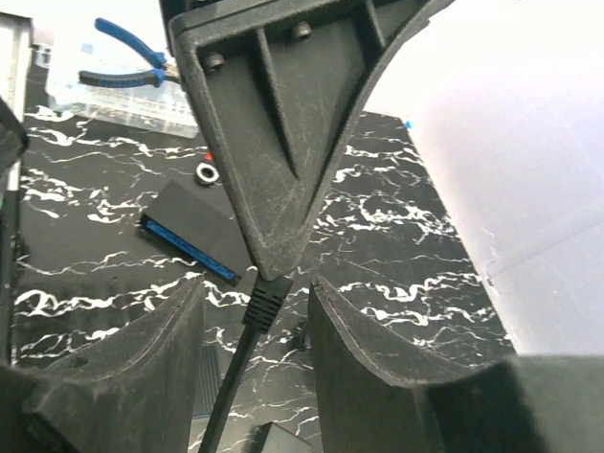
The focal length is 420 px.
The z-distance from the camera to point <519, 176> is 0.728 metres.
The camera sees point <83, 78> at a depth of 0.494 metres.
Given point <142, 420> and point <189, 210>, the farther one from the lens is point <189, 210>.
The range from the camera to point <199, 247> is 0.478 metres.
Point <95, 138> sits 0.515 metres from the camera.
